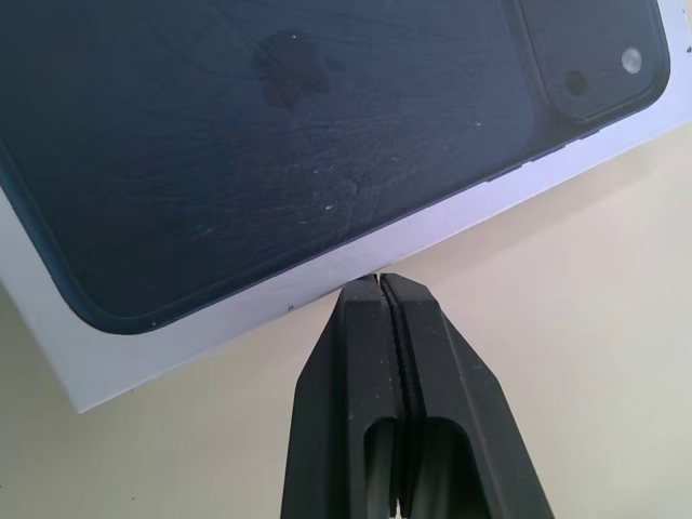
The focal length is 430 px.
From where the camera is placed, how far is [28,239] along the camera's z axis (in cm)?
8.0

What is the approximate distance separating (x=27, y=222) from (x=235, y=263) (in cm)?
3.9

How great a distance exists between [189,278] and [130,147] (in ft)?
0.093

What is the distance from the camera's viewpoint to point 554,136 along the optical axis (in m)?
0.108

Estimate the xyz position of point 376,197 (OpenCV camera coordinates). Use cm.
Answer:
(0.8, -1.4, 9.7)

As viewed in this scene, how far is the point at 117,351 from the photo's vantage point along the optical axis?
85 mm

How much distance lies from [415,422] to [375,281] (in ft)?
0.136

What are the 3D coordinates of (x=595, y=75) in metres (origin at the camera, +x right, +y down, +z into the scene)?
(0.067, -0.048, 0.111)

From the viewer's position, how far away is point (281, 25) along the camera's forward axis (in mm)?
89

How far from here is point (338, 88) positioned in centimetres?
9.3

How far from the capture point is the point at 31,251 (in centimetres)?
8.0

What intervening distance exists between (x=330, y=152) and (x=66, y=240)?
56 mm

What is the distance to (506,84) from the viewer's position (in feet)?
0.339

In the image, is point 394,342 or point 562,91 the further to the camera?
point 562,91

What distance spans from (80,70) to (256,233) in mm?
45

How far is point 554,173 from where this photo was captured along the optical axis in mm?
111

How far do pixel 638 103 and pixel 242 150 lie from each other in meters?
0.107

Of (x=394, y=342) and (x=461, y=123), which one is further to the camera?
(x=461, y=123)

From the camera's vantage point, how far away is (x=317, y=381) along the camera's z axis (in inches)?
2.66

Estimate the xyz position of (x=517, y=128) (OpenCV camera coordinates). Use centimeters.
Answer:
(4.4, -3.2, 10.5)
